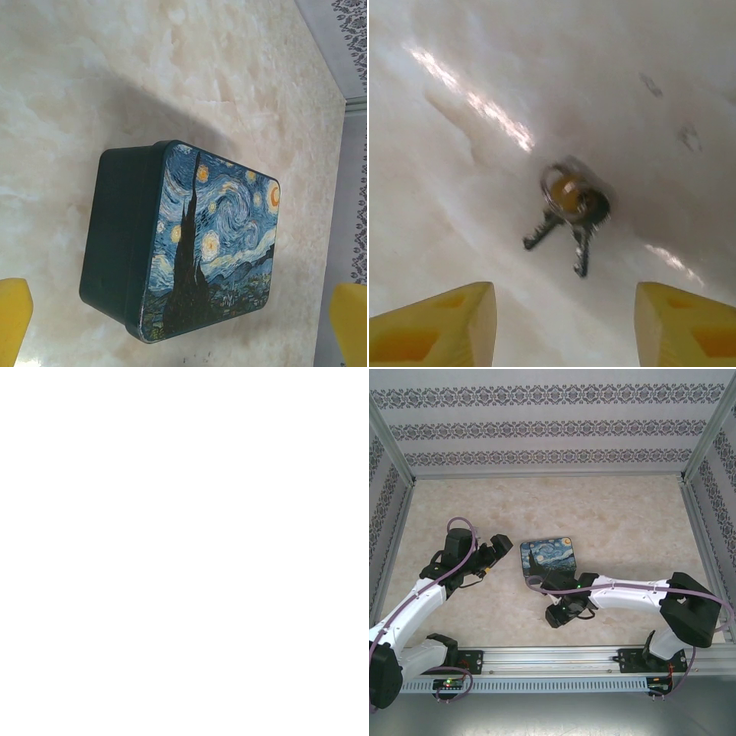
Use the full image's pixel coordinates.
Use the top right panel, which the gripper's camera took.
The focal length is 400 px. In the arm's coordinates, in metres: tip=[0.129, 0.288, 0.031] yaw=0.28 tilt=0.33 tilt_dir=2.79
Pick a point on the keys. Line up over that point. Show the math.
Keys: at (567, 205)
Where the gripper would land: (587, 252)
Error right in the picture ~ -0.005 m
Error up in the picture ~ 0.015 m
Picture right, in the arm's axes = (cos(yaw), sin(yaw)) = (cos(0.28), sin(0.28)) = (0.961, 0.276)
Picture up, in the arm's axes = (-sin(yaw), cos(yaw)) = (-0.276, 0.961)
Move = error right * picture right + error up * picture up = -0.005 * (0.961, 0.276) + 0.015 * (-0.276, 0.961) = (-0.009, 0.013) m
Target = tip + move = (0.129, 0.288) + (-0.009, 0.013) = (0.120, 0.301) m
Length of the move = sqrt((-0.009)**2 + 0.013**2) = 0.016 m
Lined up already (within 0.02 m)? 0.016 < 0.02, so yes
